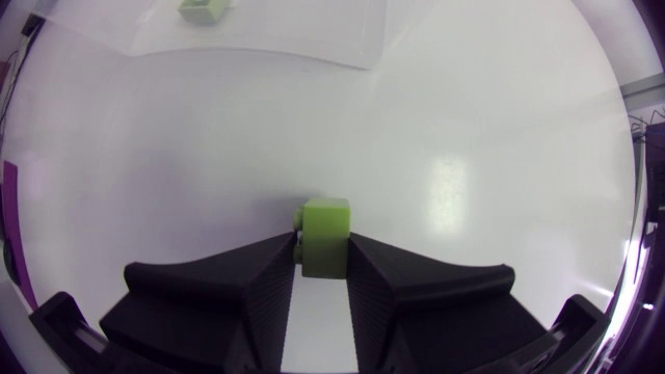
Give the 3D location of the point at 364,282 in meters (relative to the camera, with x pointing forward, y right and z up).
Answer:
(0.067, 0.013, -0.033)

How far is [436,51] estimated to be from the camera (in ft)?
0.49

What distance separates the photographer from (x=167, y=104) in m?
0.14

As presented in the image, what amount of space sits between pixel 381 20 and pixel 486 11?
13.5 centimetres

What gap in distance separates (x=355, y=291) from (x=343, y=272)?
17 millimetres

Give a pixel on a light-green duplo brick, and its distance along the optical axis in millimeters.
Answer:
(325,237), 96 millimeters

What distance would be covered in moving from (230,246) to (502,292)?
0.14 m

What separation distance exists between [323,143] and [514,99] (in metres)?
0.18

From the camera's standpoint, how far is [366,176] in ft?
0.47

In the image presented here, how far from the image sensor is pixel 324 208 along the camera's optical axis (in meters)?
0.10

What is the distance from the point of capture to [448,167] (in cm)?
14.5

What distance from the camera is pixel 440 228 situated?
143 millimetres

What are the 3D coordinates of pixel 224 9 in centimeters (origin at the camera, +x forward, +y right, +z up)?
(14.5, -7.9, 13.4)

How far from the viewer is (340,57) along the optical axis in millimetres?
146

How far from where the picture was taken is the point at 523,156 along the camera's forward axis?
0.485 feet
